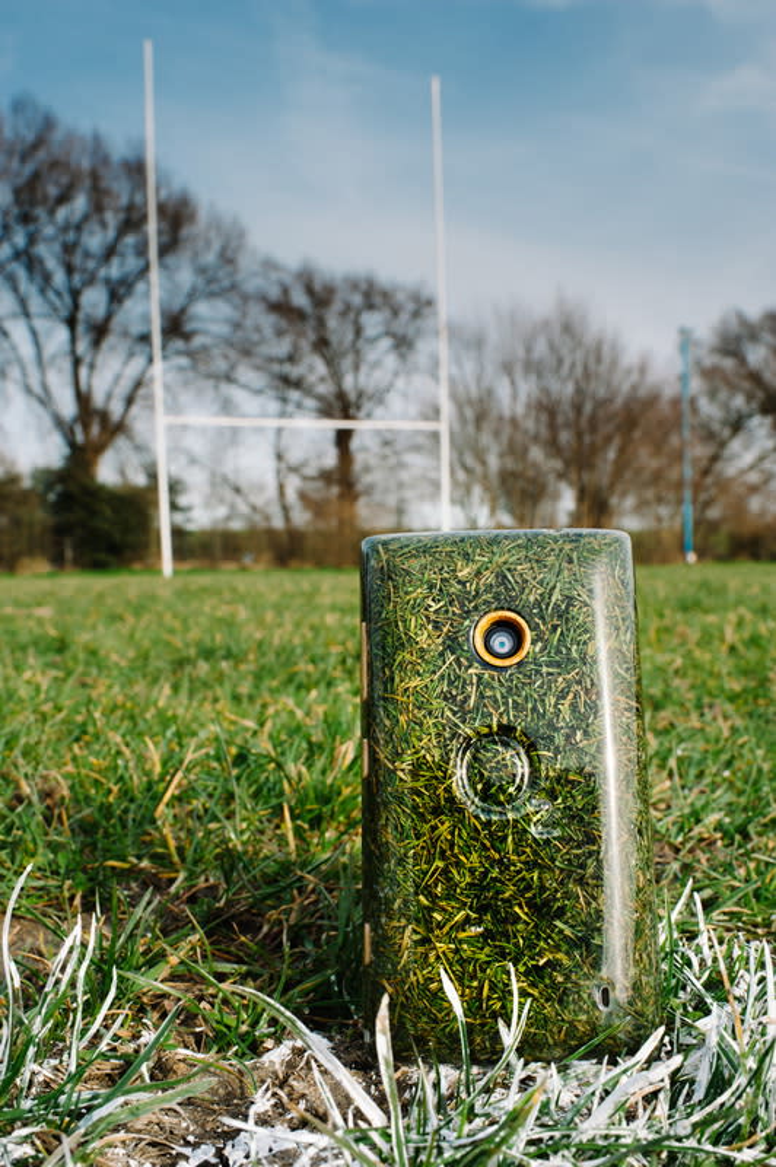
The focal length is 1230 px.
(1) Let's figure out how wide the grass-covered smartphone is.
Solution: Approx. 75 mm
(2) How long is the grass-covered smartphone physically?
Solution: Approx. 140 mm
